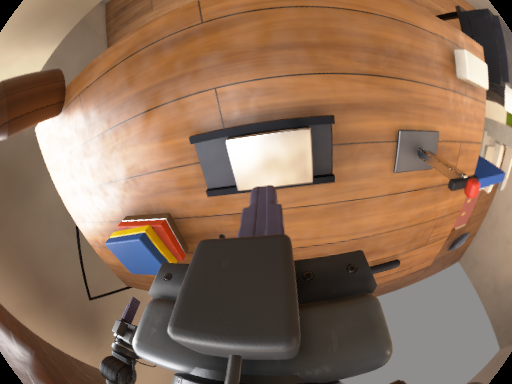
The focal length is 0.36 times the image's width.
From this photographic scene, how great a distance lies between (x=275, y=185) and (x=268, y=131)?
0.270 ft

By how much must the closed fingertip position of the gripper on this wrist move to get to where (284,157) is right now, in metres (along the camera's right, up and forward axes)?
(0.032, 0.055, 0.094)

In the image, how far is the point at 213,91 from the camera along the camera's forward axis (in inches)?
9.85

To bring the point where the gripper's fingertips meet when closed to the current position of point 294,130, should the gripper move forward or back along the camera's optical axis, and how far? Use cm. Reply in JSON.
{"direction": "forward", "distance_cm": 7.3}

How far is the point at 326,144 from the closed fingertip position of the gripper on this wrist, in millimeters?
166

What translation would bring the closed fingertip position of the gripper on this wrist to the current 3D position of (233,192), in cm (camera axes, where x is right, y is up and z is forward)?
(-4.6, 0.6, 14.7)

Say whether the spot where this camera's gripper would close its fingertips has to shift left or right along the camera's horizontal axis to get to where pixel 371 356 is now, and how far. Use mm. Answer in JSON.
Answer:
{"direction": "right", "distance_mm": 25}

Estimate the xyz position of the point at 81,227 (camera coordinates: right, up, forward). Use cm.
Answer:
(-68.6, -14.0, 47.1)

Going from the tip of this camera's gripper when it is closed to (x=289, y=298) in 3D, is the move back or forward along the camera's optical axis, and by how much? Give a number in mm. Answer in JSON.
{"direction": "back", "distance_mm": 122}

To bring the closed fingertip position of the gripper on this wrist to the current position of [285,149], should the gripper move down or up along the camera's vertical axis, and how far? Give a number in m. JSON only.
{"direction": "up", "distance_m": 0.066}

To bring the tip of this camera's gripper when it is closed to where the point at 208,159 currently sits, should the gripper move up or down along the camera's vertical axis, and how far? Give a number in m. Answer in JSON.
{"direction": "up", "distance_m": 0.060}

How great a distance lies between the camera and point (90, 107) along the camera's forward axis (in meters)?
0.25

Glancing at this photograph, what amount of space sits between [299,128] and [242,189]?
0.12 meters

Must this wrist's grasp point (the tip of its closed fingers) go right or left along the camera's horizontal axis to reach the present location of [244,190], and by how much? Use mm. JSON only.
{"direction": "left", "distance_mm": 26}

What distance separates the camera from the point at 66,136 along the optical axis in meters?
0.28

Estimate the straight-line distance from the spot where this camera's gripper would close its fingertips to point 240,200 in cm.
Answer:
19.7

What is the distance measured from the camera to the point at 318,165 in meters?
0.28

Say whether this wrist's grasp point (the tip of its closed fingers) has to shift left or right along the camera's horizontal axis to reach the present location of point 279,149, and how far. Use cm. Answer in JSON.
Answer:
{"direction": "right", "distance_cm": 2.4}

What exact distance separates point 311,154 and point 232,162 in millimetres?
114

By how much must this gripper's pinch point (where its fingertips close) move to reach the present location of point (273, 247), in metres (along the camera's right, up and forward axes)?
(-0.003, -0.009, -0.108)
